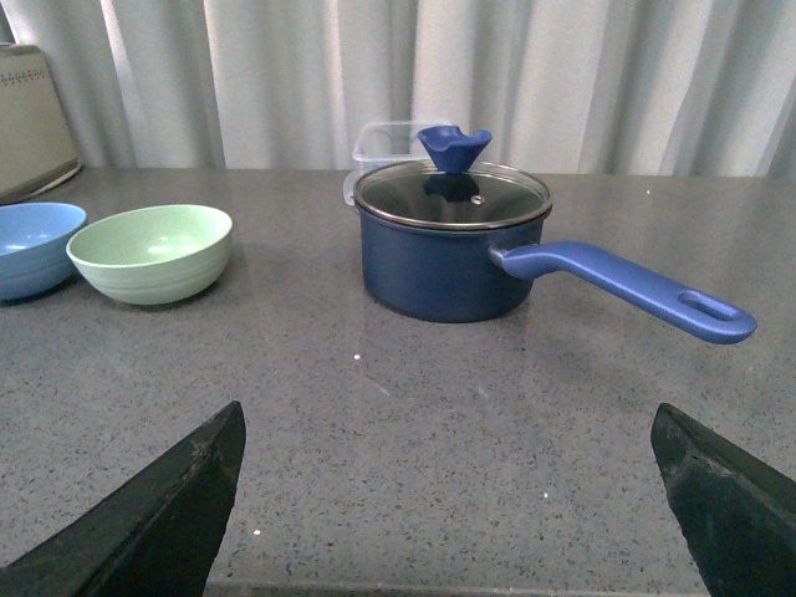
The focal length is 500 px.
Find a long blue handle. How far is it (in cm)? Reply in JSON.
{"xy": [712, 320], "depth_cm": 24.5}
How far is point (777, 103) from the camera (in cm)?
73.1
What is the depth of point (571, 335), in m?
0.402
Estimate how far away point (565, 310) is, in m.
0.435
